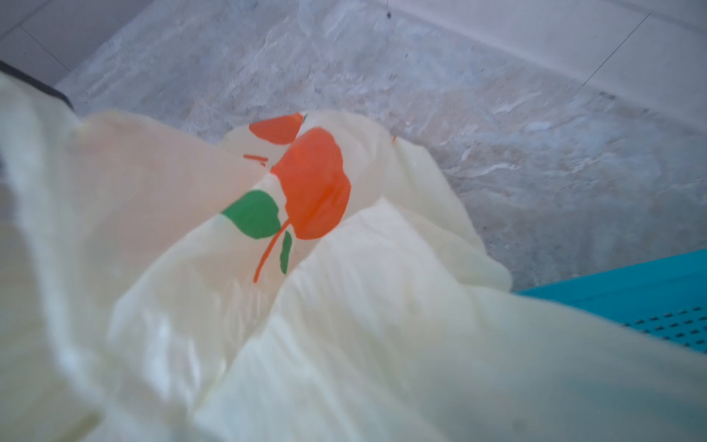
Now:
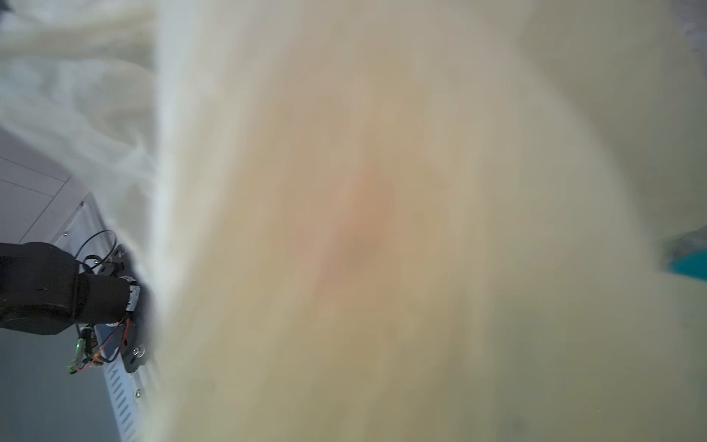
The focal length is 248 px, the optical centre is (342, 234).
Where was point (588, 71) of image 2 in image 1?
[429, 148]
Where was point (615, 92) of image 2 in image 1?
[446, 166]
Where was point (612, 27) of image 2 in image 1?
[440, 118]
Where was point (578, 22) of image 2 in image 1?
[421, 110]
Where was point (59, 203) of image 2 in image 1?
out of view
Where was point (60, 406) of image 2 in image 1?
out of view
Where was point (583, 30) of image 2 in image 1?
[424, 116]
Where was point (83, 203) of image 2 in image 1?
out of view
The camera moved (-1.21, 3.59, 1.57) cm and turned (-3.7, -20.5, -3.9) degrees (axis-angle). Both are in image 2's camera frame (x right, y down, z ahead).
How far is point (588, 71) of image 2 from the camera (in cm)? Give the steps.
In image 1: (429, 148)
Lens distortion: small, but non-square pixels can throw off triangulation
Estimated depth ≈ 24.2 cm
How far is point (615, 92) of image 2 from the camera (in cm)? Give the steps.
In image 1: (446, 166)
Lens distortion: small, but non-square pixels can throw off triangulation
Estimated depth ≈ 22.8 cm
